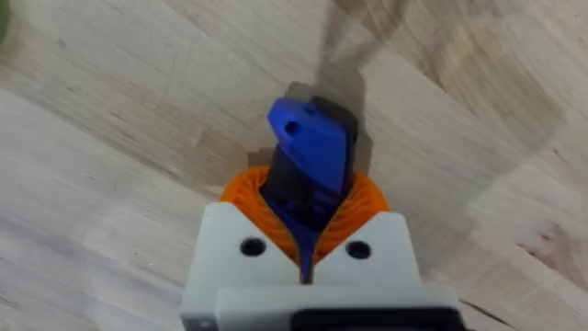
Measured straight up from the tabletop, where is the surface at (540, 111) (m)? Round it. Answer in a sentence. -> The surface at (540, 111) is 0.00 m above the tabletop.
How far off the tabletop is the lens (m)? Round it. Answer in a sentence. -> The lens's height over the tabletop is 0.17 m.
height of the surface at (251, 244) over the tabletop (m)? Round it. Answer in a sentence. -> Relative to the tabletop, the height of the surface at (251, 244) is 0.09 m.
